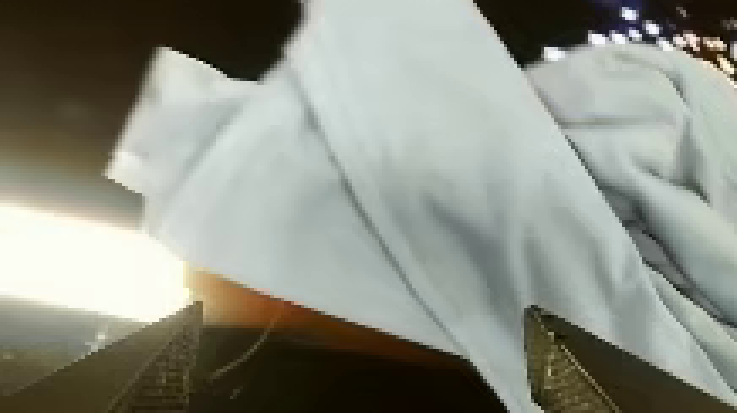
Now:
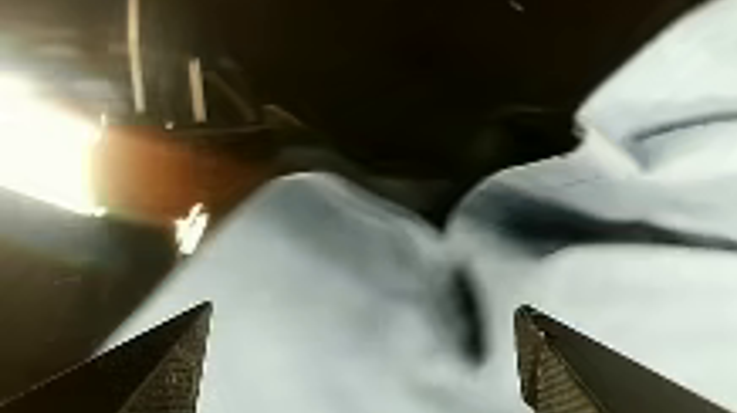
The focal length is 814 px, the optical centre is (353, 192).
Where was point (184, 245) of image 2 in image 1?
out of view
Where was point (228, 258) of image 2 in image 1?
out of view
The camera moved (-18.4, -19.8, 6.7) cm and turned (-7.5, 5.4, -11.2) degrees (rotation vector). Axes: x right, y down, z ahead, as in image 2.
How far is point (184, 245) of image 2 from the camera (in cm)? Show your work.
In image 1: out of view, so can't triangulate
Depth ≈ 27.9 cm
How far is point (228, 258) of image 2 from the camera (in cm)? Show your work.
In image 1: out of view, so can't triangulate
Depth ≈ 28.1 cm
